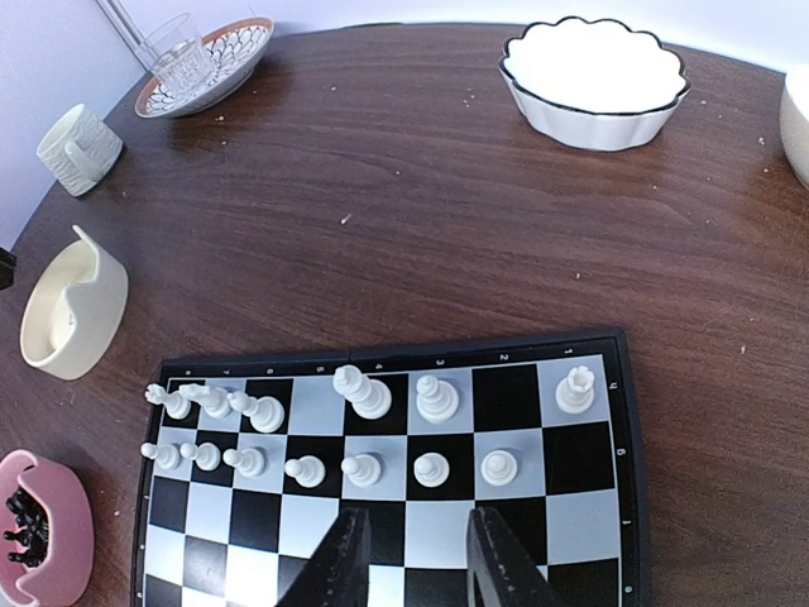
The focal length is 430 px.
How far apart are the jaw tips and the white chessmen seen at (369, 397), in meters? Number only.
0.107
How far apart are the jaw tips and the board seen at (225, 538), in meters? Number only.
0.156
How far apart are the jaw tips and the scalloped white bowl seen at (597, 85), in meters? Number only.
0.337
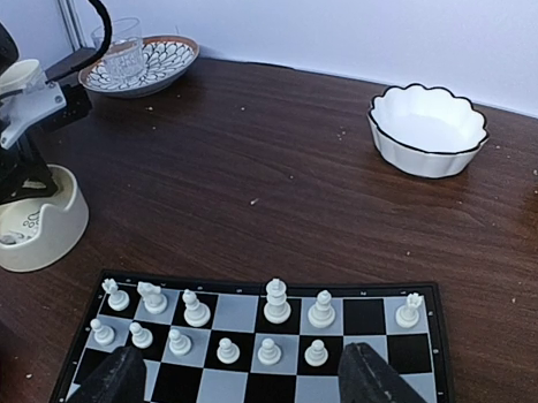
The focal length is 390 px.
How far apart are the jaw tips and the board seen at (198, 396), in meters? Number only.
0.174
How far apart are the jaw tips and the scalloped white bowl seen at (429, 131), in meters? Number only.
0.422
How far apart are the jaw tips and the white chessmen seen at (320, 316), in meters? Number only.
0.184
